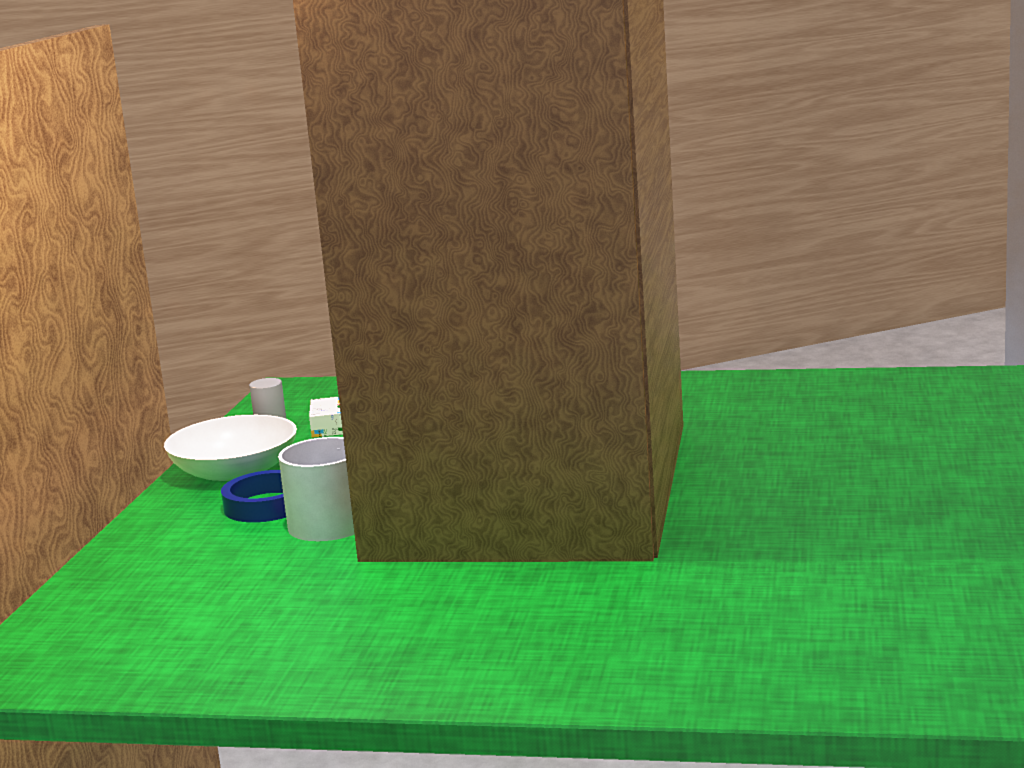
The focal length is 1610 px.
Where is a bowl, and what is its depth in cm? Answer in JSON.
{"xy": [230, 444], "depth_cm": 195.0}
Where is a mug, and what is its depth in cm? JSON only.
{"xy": [316, 489], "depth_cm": 165.8}
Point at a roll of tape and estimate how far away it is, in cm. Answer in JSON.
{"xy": [254, 507], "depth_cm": 173.4}
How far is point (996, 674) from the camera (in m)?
1.301
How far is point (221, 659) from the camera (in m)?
1.434
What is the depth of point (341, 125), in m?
1.478
